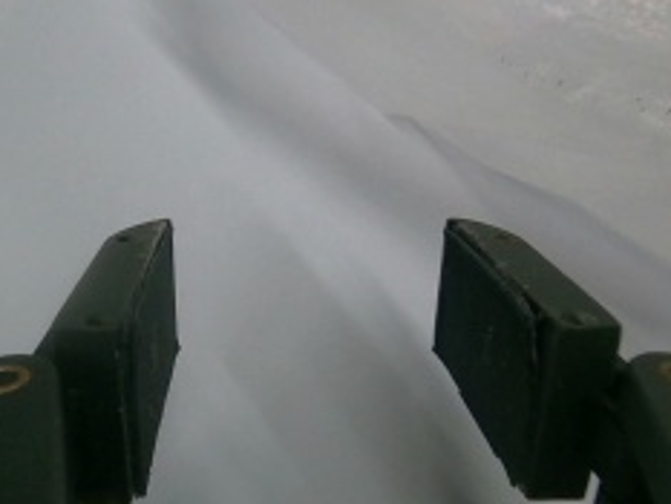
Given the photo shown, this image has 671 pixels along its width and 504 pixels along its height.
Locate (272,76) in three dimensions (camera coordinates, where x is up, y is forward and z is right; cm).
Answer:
(4.4, 15.7, -1.6)

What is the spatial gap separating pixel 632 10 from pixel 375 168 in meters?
0.067

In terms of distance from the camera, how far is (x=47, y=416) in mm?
59

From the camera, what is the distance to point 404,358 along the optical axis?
0.122 meters

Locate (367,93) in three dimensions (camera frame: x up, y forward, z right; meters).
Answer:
(0.036, 0.143, 0.007)

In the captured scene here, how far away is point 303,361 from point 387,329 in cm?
1.8

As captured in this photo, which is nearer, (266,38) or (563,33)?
(563,33)

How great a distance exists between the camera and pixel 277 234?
136mm

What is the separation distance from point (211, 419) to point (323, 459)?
2.2 centimetres

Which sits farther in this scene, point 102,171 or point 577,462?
point 102,171

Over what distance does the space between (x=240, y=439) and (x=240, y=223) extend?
0.154 feet

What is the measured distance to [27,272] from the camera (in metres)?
0.133

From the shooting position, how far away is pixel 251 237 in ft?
0.445

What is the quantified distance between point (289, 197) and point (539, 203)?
54 millimetres

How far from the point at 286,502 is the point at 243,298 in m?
0.041

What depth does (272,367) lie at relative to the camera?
0.122m

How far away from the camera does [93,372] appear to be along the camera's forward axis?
0.218ft

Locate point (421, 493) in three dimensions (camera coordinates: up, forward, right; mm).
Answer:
(-42, 111, 15)

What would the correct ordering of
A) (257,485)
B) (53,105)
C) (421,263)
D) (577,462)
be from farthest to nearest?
(53,105), (421,263), (257,485), (577,462)

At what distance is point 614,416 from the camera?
2.79 inches

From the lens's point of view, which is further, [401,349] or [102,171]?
[102,171]

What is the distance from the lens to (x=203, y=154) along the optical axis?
0.481 feet

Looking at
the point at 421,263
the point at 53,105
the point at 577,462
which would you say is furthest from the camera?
the point at 53,105
